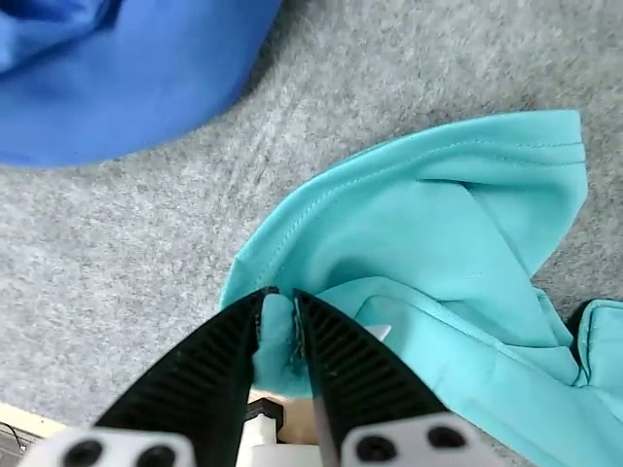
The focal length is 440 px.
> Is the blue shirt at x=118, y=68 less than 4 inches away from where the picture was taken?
No
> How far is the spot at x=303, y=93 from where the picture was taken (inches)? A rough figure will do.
Approx. 7 inches
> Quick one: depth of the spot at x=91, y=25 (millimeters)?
Approx. 121 millimeters
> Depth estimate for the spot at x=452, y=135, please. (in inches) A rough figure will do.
Approx. 6 inches
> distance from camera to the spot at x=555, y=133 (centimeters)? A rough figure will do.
Approx. 16 centimeters
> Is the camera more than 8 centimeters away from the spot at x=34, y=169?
Yes
